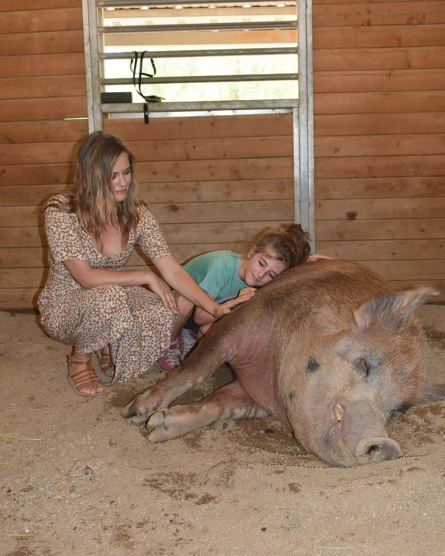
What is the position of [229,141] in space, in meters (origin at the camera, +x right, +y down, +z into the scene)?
(0.07, -1.25, 5.28)

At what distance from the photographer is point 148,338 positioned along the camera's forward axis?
328cm

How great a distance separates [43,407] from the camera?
118 inches

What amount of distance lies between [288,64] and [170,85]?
112 centimetres

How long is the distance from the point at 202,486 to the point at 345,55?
4.27 metres

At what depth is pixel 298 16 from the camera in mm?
5132

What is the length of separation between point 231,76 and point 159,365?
115 inches

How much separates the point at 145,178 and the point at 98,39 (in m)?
1.29

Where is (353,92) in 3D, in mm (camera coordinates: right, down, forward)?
(1192, -1694, 5262)

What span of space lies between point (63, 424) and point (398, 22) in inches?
177

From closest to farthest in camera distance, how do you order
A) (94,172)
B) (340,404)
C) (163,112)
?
(340,404) < (94,172) < (163,112)

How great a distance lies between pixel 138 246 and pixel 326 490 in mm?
3622

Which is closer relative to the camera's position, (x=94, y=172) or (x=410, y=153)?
(x=94, y=172)

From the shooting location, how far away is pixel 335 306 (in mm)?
2788

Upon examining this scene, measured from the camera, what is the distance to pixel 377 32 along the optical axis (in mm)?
5189

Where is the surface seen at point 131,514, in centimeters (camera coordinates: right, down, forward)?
(-32, 83, 203)

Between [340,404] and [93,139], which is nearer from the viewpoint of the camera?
[340,404]

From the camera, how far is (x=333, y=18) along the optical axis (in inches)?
202

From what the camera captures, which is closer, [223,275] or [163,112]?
[223,275]

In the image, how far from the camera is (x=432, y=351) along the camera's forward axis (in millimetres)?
3992

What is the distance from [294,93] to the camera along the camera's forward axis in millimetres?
5349

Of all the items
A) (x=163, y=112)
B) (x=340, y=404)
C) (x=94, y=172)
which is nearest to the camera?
(x=340, y=404)

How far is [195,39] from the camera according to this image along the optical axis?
5446mm
